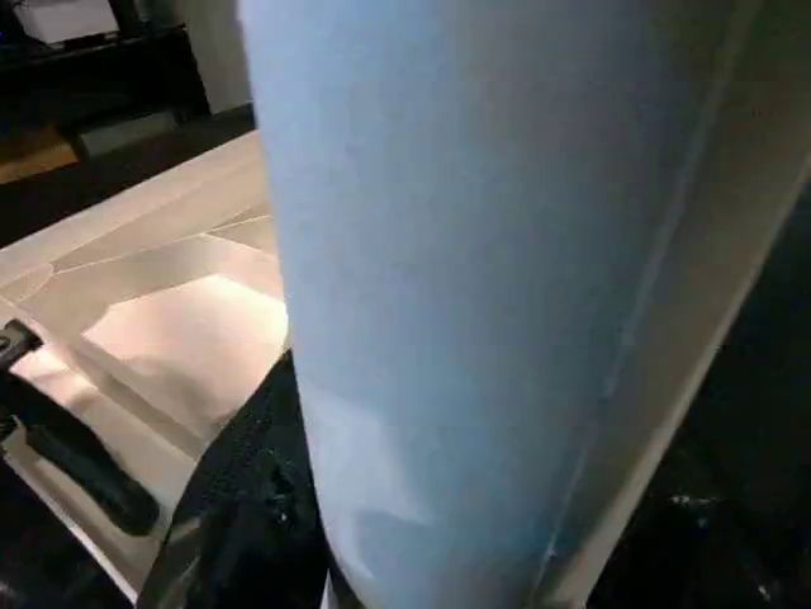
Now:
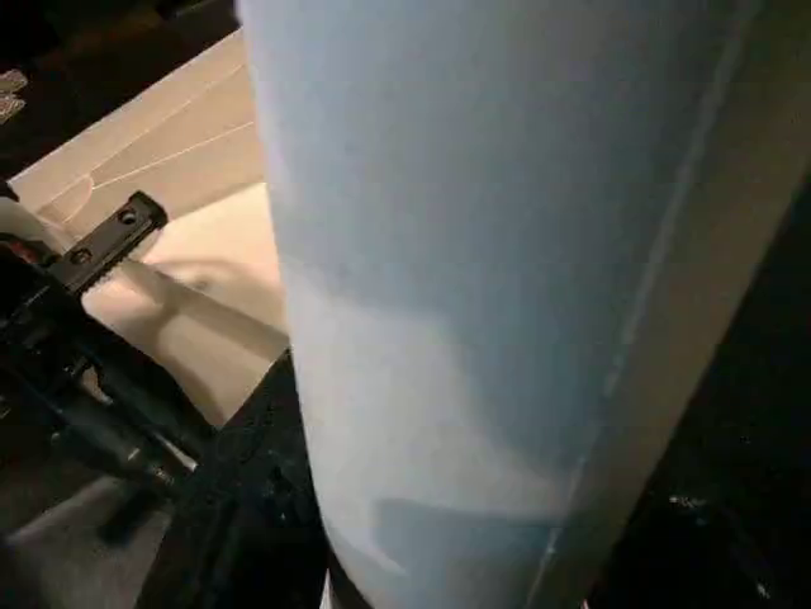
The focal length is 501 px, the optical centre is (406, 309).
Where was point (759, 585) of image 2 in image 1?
on the gripper
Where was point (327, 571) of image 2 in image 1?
on the gripper
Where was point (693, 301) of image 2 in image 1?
on the gripper
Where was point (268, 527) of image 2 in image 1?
on the gripper
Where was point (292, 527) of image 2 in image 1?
on the gripper
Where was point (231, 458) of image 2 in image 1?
on the gripper
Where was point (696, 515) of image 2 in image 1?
on the gripper
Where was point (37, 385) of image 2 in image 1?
out of view
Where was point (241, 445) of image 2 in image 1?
on the gripper
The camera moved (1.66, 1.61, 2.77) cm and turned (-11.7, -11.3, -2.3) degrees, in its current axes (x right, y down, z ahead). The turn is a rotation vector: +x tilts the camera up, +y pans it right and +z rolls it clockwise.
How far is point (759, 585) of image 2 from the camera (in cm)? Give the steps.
Match in image 1: it moves with the camera, so can't triangulate
Depth ~ 5.4 cm
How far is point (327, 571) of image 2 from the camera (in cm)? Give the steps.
Match in image 1: it moves with the camera, so can't triangulate
Depth ~ 7.7 cm
